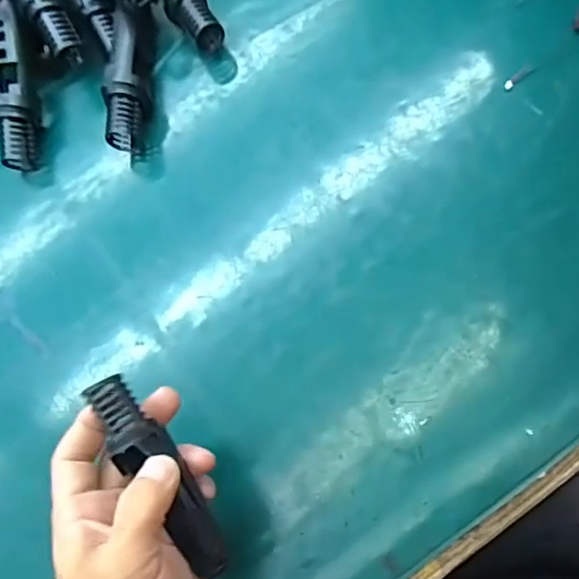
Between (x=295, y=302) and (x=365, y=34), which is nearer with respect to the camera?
(x=295, y=302)

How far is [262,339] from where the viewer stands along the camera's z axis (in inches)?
15.59

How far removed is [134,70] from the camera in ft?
1.490

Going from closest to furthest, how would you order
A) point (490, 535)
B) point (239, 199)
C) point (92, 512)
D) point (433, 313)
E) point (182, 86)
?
point (92, 512) → point (490, 535) → point (433, 313) → point (239, 199) → point (182, 86)

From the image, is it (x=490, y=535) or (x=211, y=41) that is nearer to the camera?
(x=490, y=535)

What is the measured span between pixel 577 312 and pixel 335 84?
0.247 metres

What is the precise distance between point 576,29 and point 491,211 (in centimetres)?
15.5

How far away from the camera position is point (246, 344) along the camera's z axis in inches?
15.60

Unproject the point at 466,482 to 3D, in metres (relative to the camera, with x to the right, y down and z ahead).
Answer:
(0.117, 0.127, 0.344)

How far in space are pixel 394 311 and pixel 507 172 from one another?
0.129 m

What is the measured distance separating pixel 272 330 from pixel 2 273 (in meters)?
0.203

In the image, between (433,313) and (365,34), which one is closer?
(433,313)

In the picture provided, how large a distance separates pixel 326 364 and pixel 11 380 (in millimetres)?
224

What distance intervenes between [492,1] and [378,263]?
8.76 inches

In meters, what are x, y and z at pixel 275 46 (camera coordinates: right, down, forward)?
(-0.006, -0.183, 0.476)

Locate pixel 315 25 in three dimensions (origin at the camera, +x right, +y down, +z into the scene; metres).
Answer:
(0.024, -0.199, 0.474)

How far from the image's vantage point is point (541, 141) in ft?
1.315

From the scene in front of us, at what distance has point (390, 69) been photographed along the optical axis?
1.462 feet

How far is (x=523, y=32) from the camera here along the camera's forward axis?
43.2 centimetres

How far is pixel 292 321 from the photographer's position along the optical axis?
39.7 cm

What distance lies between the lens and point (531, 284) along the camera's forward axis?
0.373 m

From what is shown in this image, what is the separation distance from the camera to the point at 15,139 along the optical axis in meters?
0.460

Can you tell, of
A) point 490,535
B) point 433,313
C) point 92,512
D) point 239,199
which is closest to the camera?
point 92,512
